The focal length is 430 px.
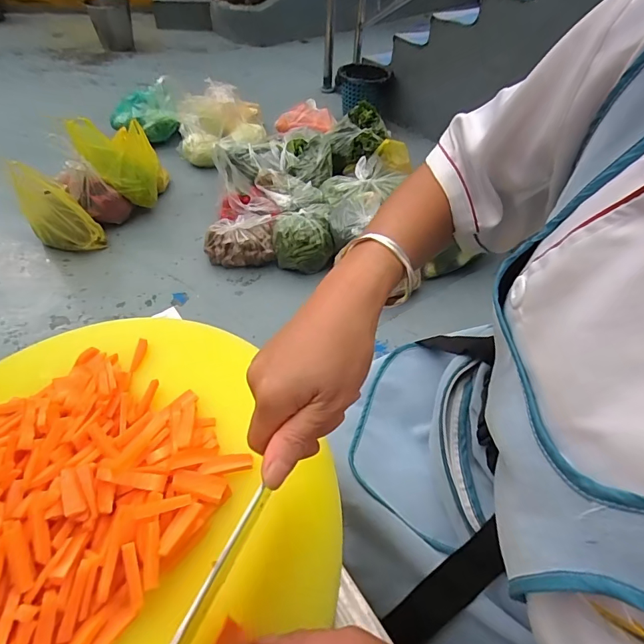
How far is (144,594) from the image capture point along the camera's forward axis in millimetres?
300

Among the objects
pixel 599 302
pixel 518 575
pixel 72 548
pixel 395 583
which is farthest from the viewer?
pixel 395 583

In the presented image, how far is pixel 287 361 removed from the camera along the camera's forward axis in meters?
0.26

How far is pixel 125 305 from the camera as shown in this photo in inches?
54.59

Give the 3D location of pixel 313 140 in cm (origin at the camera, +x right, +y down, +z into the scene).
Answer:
(-3.8, -78.3, 175.7)

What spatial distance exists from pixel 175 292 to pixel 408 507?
118.0 cm

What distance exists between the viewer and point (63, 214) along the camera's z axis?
1.41 m

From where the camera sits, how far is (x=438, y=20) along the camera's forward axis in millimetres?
1731

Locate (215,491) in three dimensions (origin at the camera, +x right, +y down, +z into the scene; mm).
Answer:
(-83, 129, 343)

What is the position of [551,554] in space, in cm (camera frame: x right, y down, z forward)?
(11.1, 11.2, 22.4)

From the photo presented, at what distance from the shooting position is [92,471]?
0.33 metres

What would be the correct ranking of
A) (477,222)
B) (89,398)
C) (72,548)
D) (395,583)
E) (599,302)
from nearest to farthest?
(599,302) < (72,548) < (477,222) < (89,398) < (395,583)

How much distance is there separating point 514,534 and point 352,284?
0.17 meters

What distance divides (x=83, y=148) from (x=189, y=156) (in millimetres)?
570

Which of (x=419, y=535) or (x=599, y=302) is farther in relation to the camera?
(x=419, y=535)

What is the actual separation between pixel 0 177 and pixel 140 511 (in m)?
1.99

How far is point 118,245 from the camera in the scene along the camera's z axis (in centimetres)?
152.3

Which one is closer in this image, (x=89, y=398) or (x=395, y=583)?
(x=89, y=398)

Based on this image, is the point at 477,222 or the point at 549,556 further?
the point at 477,222

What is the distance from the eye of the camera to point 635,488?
0.20m

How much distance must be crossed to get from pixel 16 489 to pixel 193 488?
4.83 inches

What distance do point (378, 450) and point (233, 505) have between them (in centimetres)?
21.2

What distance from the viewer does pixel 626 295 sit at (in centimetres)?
20.2
